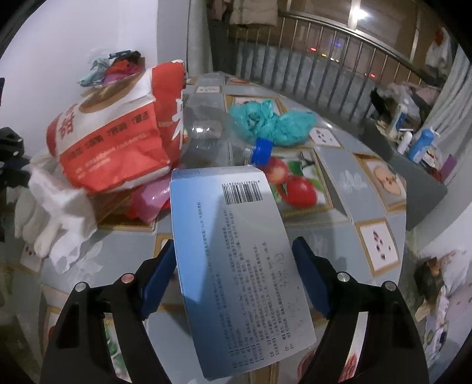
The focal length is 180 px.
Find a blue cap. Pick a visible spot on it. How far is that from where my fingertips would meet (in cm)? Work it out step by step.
Where the fingertips would meet: pixel (235, 245), depth: about 12.9 cm
Blue cap: pixel (260, 151), depth: about 17.7 cm
Forward = object depth - fingertip depth = 17.7 - 12.9 = 4.8 cm
Right of the fingertips: about 2.5 cm
Down from the fingertips: about -8.0 cm
Straight-line distance = sqrt(forward^2 + right^2 + down^2) = sqrt(4.8^2 + 2.5^2 + (-8.0)^2) = 9.7 cm
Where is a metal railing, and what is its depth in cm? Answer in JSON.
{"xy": [324, 68], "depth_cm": 147.9}
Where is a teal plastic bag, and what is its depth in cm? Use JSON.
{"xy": [274, 121], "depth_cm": 21.6}
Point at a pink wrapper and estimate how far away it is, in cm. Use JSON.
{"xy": [150, 201], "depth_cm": 14.2}
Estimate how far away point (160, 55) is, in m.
0.90
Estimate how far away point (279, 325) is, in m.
0.09
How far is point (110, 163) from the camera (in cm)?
12.6
